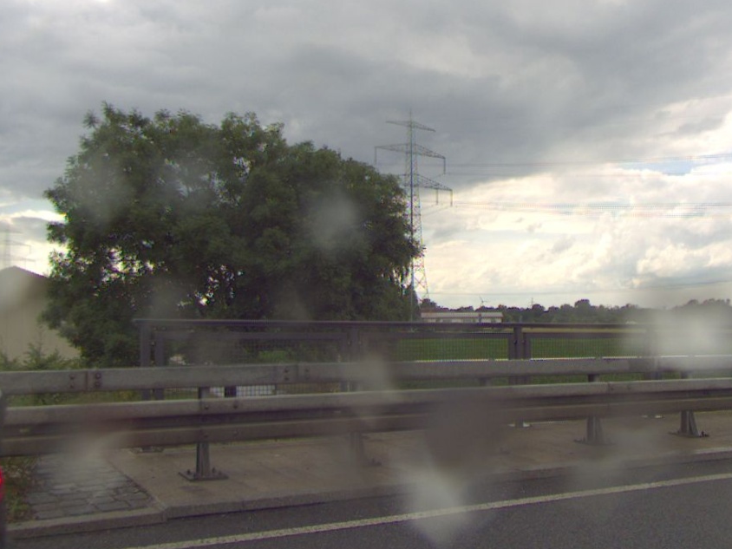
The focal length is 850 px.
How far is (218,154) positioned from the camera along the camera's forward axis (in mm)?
27144

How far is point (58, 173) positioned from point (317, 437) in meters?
23.7

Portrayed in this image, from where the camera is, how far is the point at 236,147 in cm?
2760

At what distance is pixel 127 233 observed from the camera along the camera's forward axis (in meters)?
25.9

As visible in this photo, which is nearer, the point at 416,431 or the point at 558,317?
the point at 416,431

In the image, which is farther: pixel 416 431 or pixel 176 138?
pixel 176 138

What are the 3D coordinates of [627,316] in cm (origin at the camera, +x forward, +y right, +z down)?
(1004, 309, 47)

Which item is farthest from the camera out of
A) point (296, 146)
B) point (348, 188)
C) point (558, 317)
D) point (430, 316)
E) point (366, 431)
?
point (296, 146)

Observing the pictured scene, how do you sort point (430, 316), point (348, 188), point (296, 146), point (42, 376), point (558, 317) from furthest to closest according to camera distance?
1. point (296, 146)
2. point (348, 188)
3. point (558, 317)
4. point (430, 316)
5. point (42, 376)

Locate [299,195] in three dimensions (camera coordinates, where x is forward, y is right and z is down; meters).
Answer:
(27.12, -2.12, -2.41)

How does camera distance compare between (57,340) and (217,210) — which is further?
(217,210)

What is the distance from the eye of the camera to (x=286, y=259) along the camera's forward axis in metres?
24.7

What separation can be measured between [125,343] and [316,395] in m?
4.21

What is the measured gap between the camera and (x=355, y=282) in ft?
88.2

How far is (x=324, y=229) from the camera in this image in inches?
1053

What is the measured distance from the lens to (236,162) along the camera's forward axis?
2950cm

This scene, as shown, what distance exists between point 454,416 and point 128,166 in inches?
821

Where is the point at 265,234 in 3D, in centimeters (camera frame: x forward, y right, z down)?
(2554, -301, -114)

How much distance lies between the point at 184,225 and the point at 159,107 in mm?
6400

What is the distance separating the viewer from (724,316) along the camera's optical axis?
10841 millimetres

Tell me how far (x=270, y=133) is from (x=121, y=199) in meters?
5.56

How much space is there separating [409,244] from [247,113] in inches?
277

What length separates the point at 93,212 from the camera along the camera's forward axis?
2565 centimetres
